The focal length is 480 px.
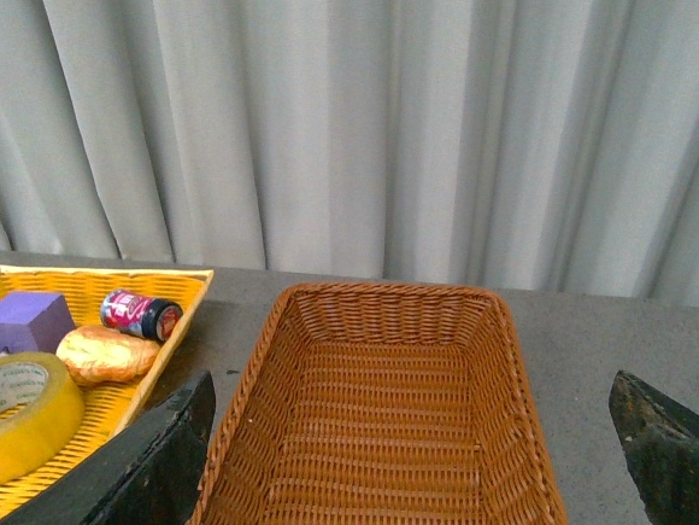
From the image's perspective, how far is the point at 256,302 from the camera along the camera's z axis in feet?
2.081

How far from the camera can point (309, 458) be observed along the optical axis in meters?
0.401

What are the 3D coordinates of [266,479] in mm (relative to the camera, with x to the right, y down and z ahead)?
(-65, 172, 376)

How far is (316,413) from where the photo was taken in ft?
1.459

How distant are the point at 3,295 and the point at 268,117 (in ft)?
1.288

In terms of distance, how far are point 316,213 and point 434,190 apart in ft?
0.522

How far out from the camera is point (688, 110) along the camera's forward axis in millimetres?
509

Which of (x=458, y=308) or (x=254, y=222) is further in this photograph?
(x=254, y=222)

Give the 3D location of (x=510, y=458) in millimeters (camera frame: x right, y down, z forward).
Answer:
(122, 149, 356)

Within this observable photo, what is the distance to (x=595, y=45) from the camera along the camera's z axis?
0.515 m

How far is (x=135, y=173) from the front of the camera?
0.647 meters

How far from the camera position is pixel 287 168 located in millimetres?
633

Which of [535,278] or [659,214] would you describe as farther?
[535,278]

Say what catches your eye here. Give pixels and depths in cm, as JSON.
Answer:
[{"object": "tape", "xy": [19, 418], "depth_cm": 39.5}]

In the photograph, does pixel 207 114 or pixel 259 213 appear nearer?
pixel 207 114

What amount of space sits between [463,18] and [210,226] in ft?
1.339

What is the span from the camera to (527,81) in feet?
1.837

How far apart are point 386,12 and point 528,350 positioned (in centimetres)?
40.9
